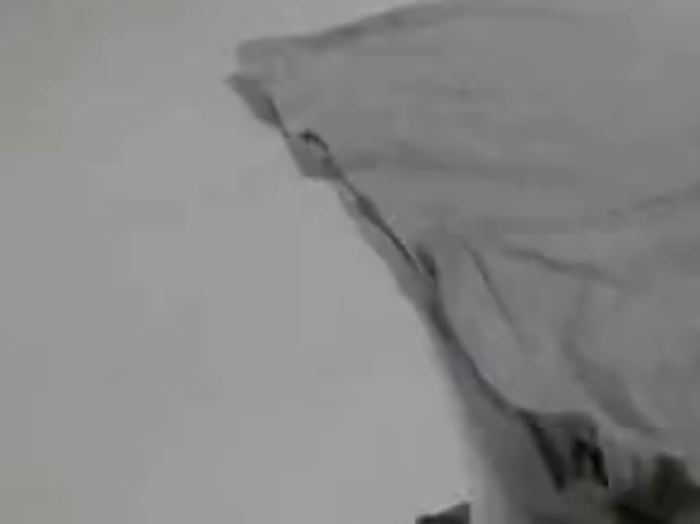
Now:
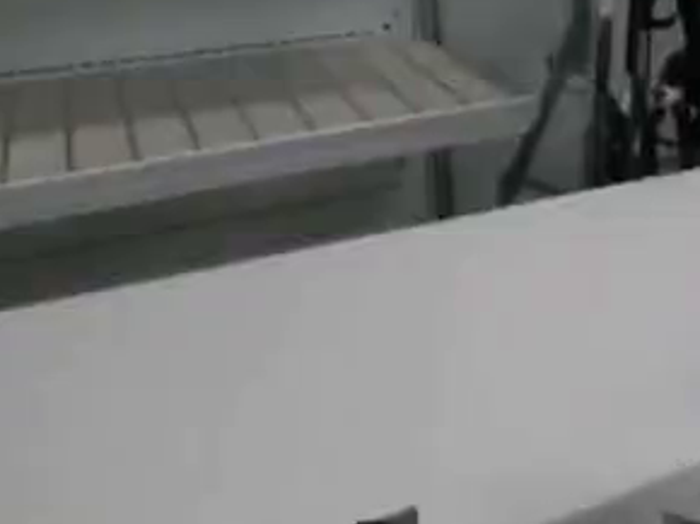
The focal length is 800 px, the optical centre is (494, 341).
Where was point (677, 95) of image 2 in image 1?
out of view
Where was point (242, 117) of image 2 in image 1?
out of view
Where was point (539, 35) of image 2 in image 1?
out of view
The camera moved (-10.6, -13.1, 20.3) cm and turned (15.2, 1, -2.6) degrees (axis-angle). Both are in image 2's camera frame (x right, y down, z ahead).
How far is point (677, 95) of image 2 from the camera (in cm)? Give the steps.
Same point in image 1: out of view, so can't triangulate
Depth by eye ≈ 106.3 cm
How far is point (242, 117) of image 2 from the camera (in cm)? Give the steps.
Same point in image 1: out of view, so can't triangulate
Depth by eye ≈ 87.5 cm
